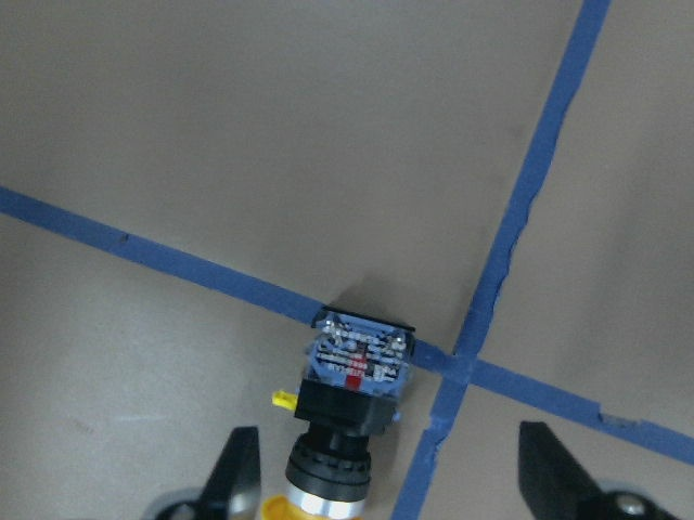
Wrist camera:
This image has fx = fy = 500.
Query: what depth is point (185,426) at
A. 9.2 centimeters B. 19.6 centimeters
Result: B
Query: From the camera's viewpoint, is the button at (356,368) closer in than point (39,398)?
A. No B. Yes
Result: B
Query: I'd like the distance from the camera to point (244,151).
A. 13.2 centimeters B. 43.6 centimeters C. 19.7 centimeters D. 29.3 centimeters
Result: C
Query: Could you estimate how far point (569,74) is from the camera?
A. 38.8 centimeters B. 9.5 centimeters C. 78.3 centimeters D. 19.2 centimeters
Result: D
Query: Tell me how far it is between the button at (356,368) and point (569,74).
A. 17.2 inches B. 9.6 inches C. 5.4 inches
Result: C
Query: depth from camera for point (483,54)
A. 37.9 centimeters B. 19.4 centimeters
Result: B
